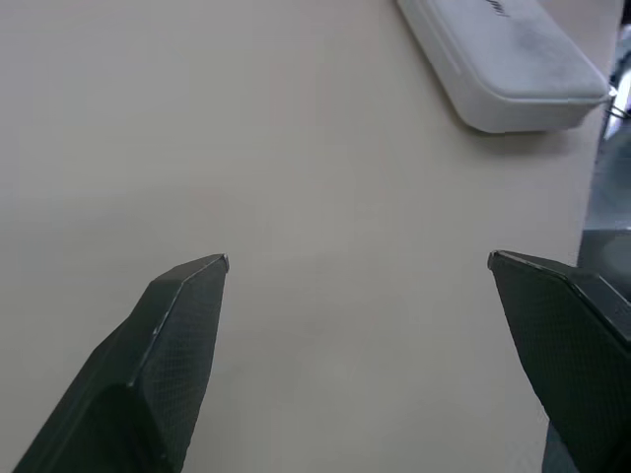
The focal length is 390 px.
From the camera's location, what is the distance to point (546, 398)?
0.076 metres

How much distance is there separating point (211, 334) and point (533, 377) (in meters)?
0.070

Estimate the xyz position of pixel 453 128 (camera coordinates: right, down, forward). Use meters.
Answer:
(0.078, -0.063, 0.220)

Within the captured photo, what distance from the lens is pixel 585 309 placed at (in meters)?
0.066

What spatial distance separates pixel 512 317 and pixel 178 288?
0.244 ft

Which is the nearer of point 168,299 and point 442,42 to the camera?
point 168,299

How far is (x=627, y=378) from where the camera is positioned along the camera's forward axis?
5.8 centimetres

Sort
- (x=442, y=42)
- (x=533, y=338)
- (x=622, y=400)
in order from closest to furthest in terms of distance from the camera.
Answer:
(x=622, y=400) → (x=533, y=338) → (x=442, y=42)

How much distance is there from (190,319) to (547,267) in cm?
7.3

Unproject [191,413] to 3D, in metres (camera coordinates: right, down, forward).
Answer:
(-0.023, 0.033, 0.072)

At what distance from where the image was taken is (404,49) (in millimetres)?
246

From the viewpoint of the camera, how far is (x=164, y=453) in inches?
2.42

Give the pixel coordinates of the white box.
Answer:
(503,59)

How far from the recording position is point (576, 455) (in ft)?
0.221

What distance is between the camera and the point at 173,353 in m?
0.065

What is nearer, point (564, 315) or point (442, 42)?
point (564, 315)

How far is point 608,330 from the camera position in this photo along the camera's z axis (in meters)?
0.061
